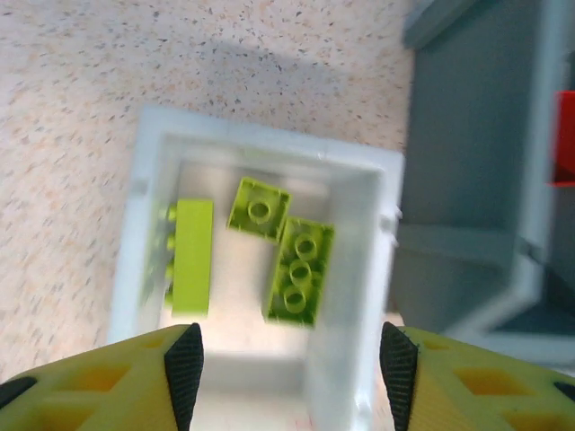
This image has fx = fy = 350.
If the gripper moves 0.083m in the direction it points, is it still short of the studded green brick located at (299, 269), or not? Yes.
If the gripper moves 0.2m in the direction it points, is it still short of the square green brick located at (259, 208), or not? No.
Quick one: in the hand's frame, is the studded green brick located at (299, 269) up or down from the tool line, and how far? 0.055m down.
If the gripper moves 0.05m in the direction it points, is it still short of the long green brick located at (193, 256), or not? Yes.
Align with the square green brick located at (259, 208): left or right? Left.
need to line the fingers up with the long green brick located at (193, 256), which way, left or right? Left.
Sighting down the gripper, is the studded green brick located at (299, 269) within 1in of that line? No.
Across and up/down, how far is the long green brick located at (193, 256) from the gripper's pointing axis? 0.054m left and 0.033m down.
